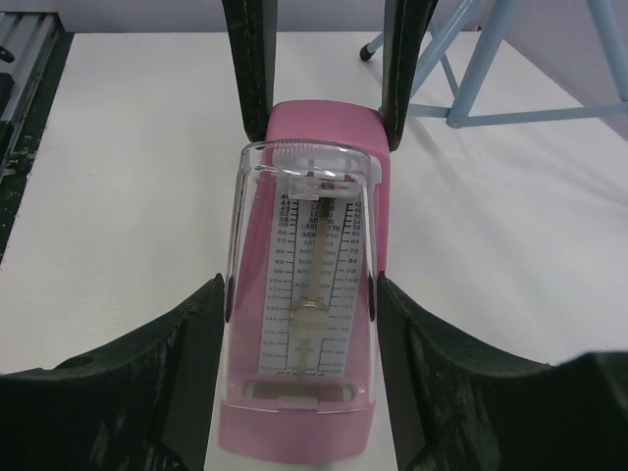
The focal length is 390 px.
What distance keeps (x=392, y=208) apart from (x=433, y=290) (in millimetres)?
97

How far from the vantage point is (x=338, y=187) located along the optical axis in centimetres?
12.0

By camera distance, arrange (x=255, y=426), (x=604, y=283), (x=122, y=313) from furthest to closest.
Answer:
(x=604, y=283), (x=122, y=313), (x=255, y=426)

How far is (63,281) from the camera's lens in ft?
0.97

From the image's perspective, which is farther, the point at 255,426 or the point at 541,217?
the point at 541,217

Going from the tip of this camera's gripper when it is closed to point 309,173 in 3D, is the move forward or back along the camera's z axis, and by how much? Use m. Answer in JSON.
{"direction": "back", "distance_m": 0.032}

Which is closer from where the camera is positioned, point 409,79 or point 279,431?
point 409,79

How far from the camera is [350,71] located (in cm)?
55.8

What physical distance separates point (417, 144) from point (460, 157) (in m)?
0.05

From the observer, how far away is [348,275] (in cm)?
13.7

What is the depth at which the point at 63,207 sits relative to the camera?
1.126 ft

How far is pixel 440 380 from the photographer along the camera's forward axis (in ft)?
0.22

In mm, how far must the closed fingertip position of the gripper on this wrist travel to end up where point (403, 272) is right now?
201

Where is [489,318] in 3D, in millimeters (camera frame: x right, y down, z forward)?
(140, 65, 311)

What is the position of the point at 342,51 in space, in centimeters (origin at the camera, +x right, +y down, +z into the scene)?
(4.1, -29.0, 59.7)

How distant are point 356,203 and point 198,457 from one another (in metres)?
0.09

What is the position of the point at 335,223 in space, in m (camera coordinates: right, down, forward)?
(0.006, -0.005, 0.127)

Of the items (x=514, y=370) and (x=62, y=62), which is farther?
(x=62, y=62)

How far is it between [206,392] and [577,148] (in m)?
0.54

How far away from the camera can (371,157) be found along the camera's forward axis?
117 millimetres

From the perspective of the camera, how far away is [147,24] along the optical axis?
618 millimetres

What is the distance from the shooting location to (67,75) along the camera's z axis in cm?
48.2

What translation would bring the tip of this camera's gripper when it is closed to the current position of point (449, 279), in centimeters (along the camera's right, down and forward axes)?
(12.1, 1.6, 18.4)

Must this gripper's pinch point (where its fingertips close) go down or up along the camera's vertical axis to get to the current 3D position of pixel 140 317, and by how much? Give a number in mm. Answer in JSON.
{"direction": "down", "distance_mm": 39}

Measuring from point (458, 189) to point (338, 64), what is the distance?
0.29 meters

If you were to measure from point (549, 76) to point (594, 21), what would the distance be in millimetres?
355

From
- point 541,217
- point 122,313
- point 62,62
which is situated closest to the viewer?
point 122,313
